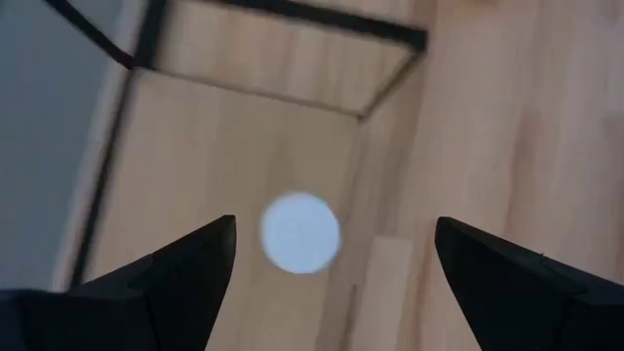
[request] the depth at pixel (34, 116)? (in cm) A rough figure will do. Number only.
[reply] 30
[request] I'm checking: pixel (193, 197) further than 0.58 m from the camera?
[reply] Nope.
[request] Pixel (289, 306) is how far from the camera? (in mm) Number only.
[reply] 265
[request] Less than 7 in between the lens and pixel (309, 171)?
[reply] Nope.
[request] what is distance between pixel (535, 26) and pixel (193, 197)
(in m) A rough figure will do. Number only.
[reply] 0.40
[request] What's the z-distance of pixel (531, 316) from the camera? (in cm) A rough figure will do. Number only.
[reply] 7
